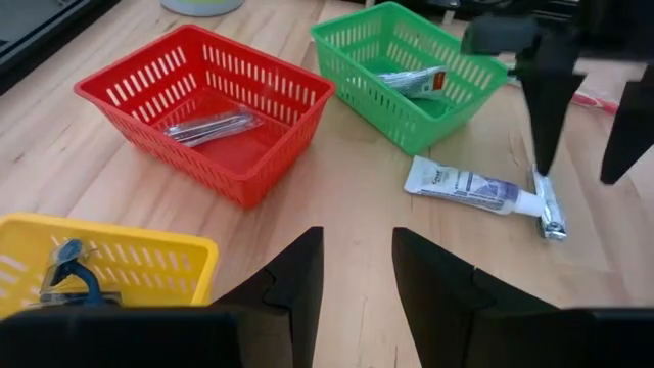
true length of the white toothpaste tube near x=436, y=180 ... 4.0 inches
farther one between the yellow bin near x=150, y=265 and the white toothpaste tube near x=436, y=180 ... The white toothpaste tube
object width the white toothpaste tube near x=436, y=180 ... 0.9 inches
